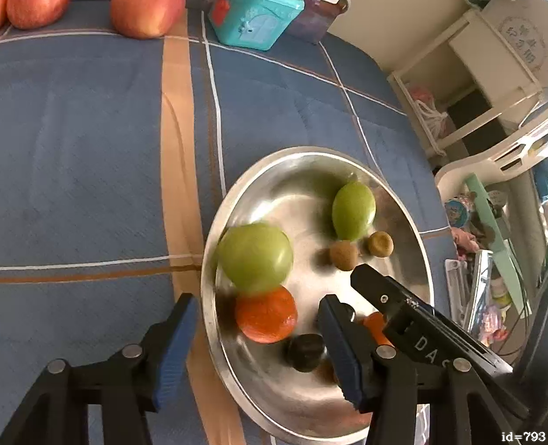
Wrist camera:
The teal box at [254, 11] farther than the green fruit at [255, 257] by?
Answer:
Approximately 3.1 in
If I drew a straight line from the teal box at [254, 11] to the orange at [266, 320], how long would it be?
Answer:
Approximately 10.9 in
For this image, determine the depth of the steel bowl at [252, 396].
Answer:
Approximately 5.0 in
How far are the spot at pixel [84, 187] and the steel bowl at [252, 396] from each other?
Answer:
Approximately 6.3 in
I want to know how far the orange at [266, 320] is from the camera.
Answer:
Approximately 5.7 in
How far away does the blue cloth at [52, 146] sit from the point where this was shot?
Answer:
Approximately 5.1 in
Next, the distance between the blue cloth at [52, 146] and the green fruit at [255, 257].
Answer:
Approximately 6.0 in
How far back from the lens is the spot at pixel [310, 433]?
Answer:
Approximately 5.2 in
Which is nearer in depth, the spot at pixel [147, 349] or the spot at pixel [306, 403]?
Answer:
The spot at pixel [147, 349]
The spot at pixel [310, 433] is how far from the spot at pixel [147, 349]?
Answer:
Approximately 5.1 in
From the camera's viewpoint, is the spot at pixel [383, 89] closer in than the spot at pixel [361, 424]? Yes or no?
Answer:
No
